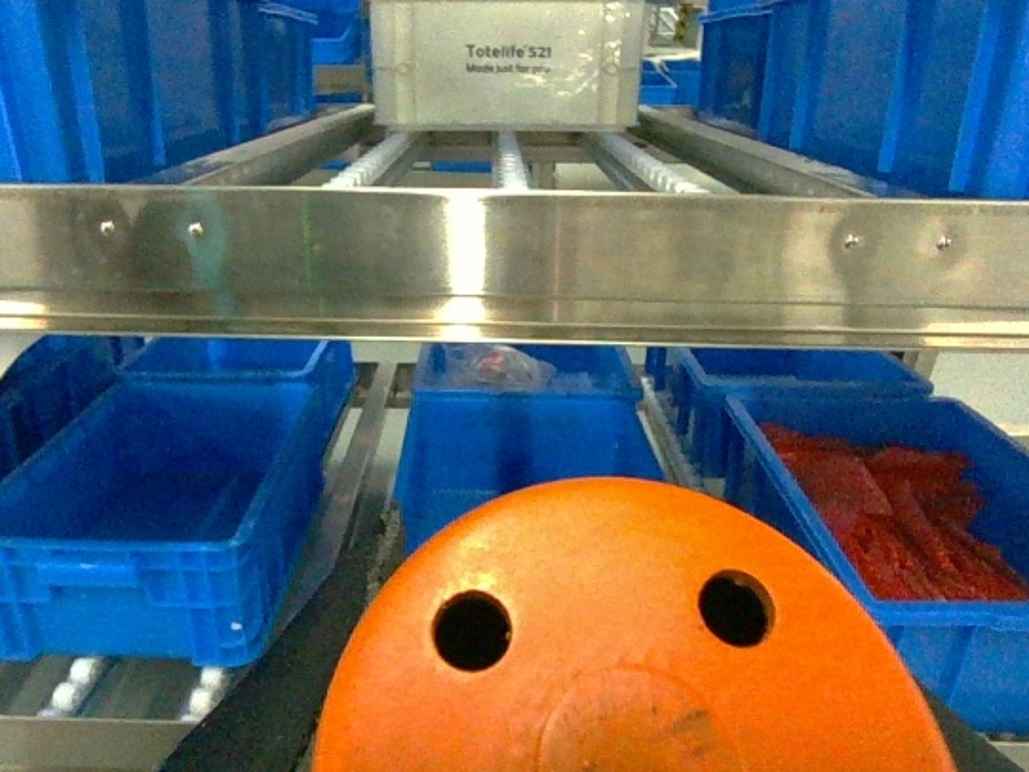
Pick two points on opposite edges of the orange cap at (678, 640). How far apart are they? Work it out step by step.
Actual size ~ 5.2 cm
Edges: (349, 640), (889, 640)
Apparent size = 889 - 349 = 540 px
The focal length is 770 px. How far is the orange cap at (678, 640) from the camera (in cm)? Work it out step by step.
Depth = focal length * actual size / apparent size = 770 * 5.2 / 540 = 7.4 cm
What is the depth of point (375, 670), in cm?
7.3
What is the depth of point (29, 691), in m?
0.86
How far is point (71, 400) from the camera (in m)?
1.32
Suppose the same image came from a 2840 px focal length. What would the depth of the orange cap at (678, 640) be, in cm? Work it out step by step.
Depth = focal length * actual size / apparent size = 2840 * 5.2 / 540 = 27.3 cm
